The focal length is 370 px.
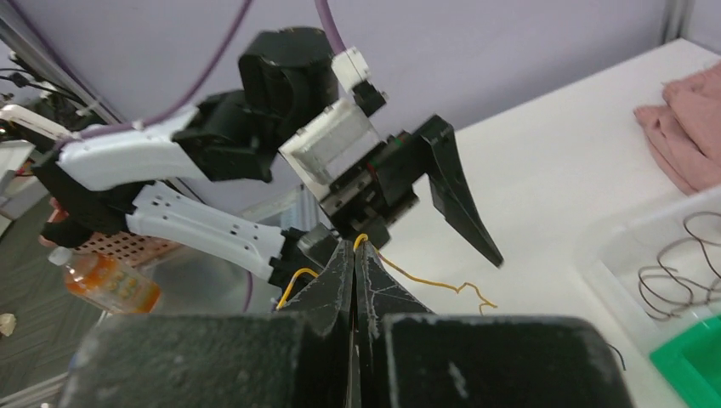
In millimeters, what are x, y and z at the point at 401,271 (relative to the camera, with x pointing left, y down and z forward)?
(-68, 105, 581)

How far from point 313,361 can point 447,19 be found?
708 mm

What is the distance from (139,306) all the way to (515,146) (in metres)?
0.786

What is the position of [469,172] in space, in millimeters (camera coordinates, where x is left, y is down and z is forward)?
(-201, -60, 665)

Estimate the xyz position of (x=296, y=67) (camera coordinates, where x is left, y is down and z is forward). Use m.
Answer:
(0.041, -0.091, 0.243)

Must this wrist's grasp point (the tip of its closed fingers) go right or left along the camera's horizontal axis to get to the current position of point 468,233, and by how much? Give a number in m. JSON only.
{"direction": "right", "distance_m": 0.086}

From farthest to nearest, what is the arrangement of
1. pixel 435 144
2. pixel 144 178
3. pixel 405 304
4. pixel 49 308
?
1. pixel 49 308
2. pixel 144 178
3. pixel 435 144
4. pixel 405 304

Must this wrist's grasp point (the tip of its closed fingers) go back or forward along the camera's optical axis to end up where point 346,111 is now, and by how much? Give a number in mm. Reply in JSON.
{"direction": "forward", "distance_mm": 43}

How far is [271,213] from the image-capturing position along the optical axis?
814 mm

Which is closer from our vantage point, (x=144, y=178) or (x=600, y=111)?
(x=144, y=178)

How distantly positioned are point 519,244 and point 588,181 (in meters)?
0.151

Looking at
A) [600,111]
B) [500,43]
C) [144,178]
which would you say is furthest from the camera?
[500,43]

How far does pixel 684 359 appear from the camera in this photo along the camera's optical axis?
0.347m

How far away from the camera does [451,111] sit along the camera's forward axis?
2.518 ft

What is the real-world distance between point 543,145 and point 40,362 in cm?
257.9

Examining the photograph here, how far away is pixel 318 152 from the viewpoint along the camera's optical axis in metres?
0.194

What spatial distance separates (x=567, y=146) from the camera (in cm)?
61.6

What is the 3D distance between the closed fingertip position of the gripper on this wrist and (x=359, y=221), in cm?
13.0

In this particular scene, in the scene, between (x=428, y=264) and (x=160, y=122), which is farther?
(x=428, y=264)

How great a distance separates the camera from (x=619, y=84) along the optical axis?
657 millimetres

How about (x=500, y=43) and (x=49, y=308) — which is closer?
(x=500, y=43)

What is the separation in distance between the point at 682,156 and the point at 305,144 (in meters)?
0.552

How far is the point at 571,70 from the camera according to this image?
74.1 cm

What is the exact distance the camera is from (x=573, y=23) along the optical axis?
674 millimetres

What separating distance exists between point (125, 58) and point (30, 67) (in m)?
0.140

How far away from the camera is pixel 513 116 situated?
71.2 cm

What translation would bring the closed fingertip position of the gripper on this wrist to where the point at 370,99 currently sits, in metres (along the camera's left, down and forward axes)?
(-0.008, -0.073, 0.045)
